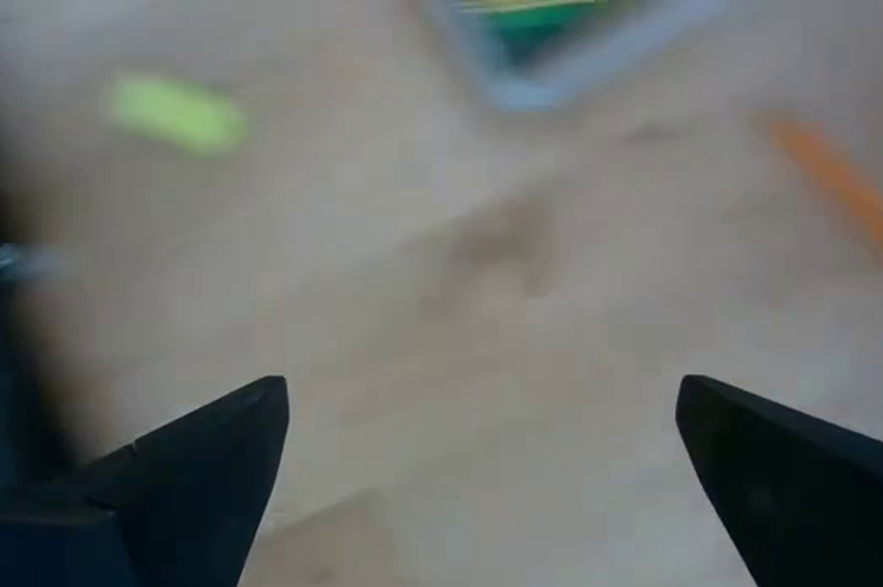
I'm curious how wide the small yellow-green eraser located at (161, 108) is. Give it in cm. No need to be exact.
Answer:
A grasp on the small yellow-green eraser located at (161, 108) requires a jaw opening of about 3 centimeters.
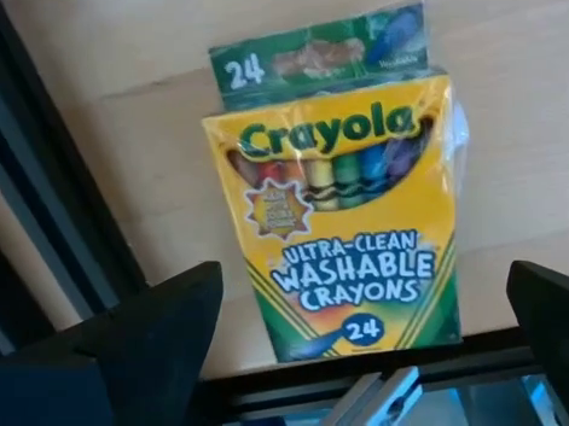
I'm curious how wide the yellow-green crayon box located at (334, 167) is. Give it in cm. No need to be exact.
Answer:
A grasp on the yellow-green crayon box located at (334, 167) requires a jaw opening of about 7 centimeters.
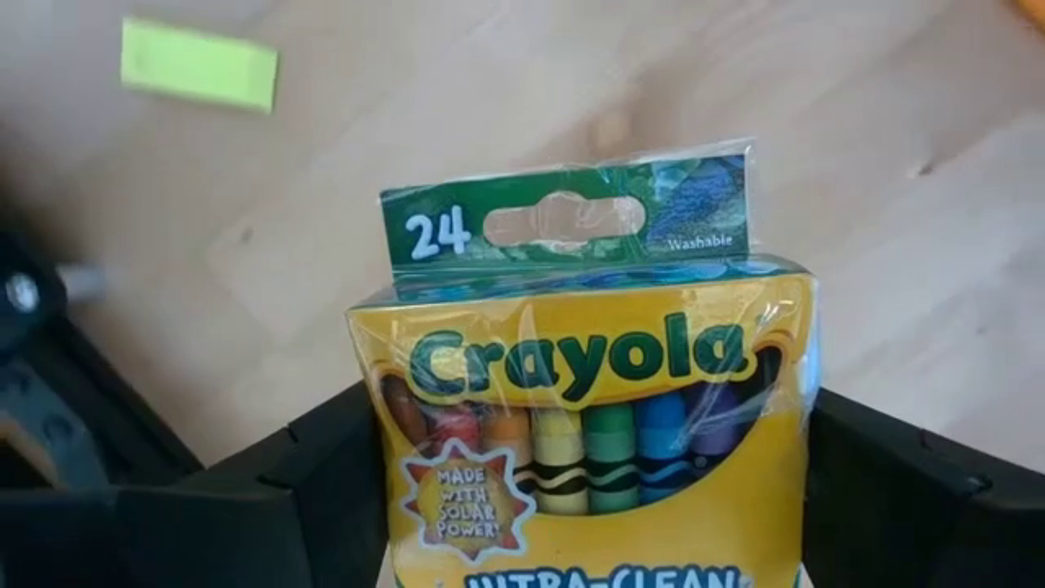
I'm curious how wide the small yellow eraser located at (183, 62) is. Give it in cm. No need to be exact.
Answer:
A grasp on the small yellow eraser located at (183, 62) requires a jaw opening of about 2 centimeters.
